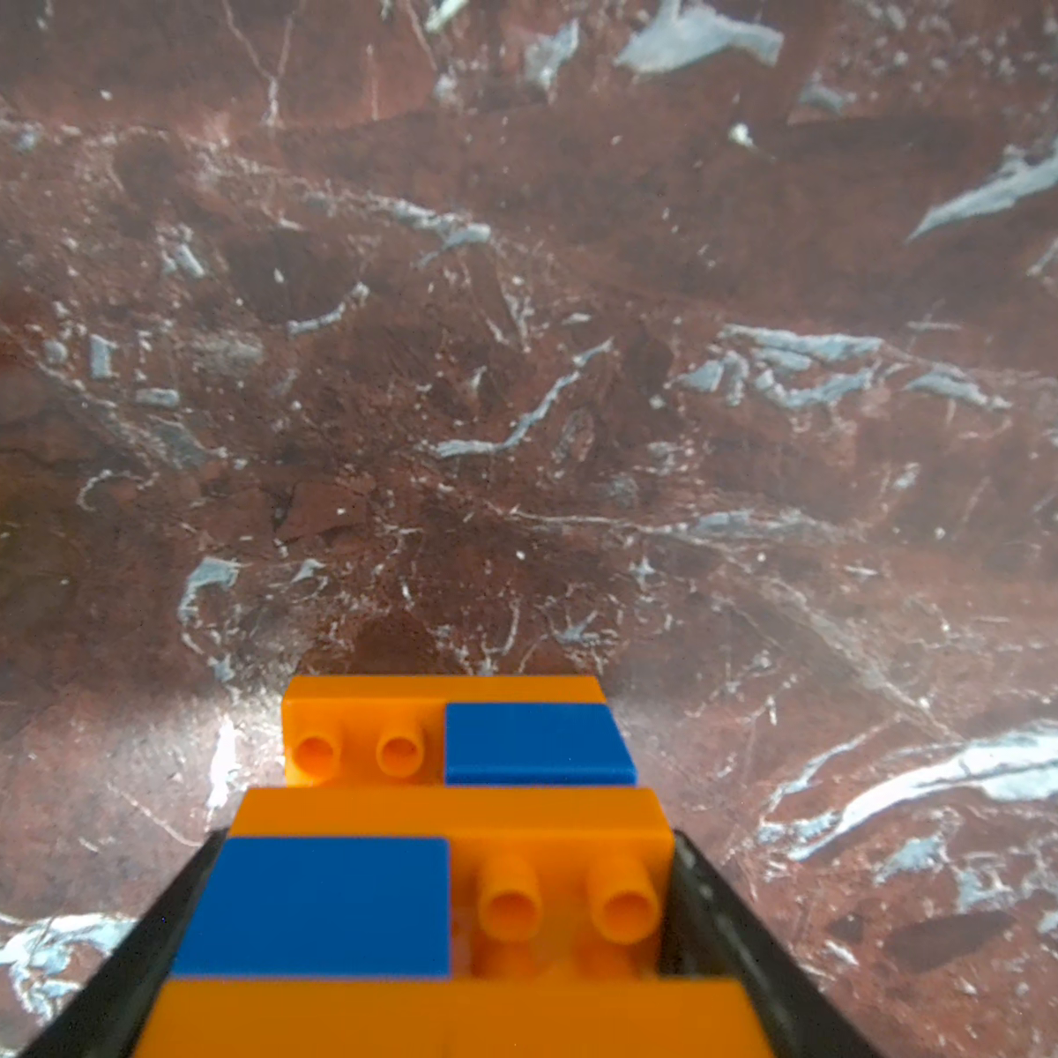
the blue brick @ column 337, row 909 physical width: 2 cm
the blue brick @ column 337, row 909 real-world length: 3 cm
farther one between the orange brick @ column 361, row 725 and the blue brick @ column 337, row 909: the orange brick
